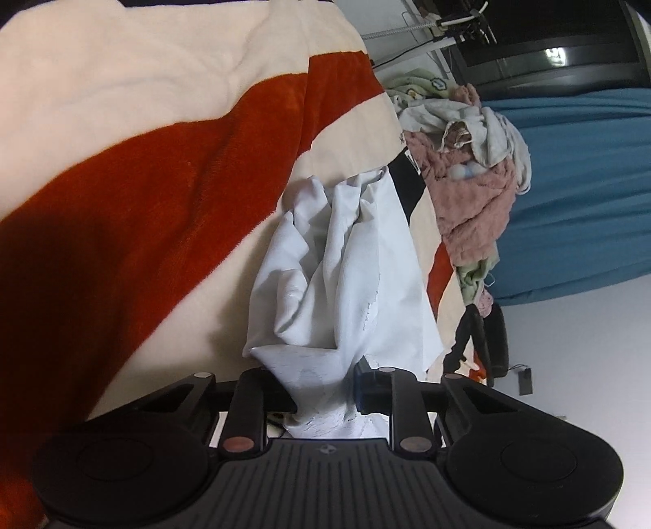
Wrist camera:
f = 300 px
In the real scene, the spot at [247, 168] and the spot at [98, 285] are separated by 0.114 metres, point to point.
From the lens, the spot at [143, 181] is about 0.117 metres away.
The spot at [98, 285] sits 0.098 metres from the camera.
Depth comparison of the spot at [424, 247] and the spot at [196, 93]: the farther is the spot at [424, 247].
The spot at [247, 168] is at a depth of 0.174 metres.
